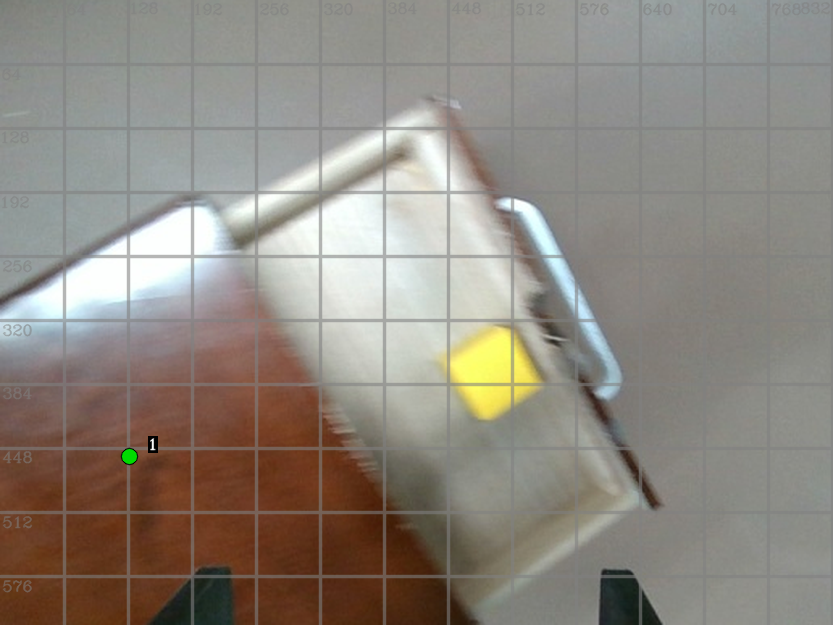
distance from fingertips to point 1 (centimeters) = 25
